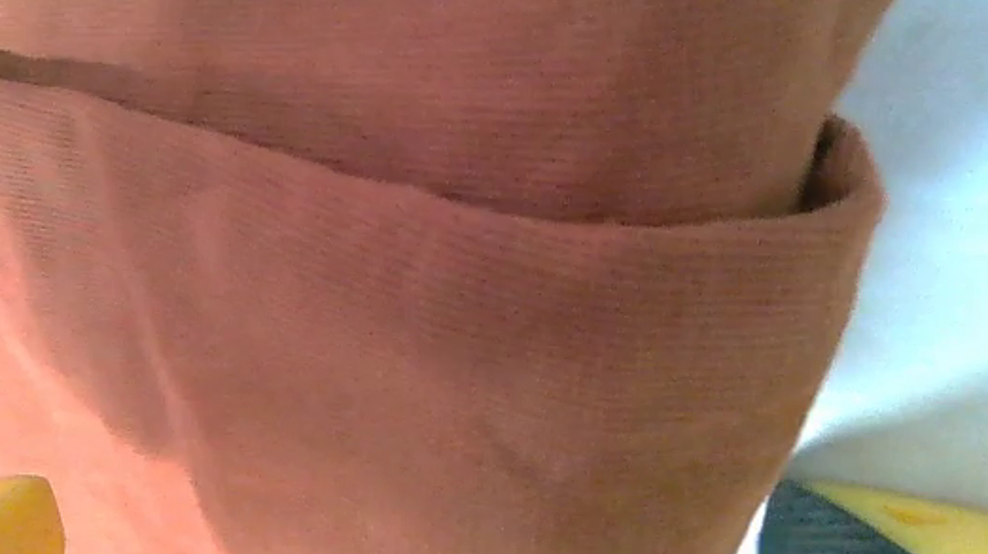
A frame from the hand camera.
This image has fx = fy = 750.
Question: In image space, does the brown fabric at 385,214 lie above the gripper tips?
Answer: yes

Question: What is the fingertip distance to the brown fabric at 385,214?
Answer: about 4.0 cm

